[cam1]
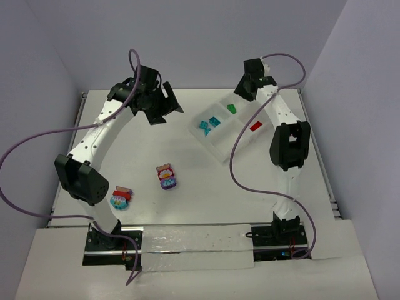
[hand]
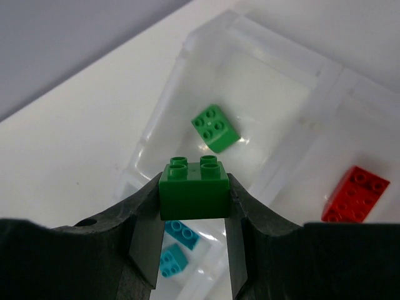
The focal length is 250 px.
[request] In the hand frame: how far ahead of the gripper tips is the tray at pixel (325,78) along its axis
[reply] roughly 89 mm
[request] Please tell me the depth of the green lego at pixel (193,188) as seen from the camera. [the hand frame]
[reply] roughly 120 mm
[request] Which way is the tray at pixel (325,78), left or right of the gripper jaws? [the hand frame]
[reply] right
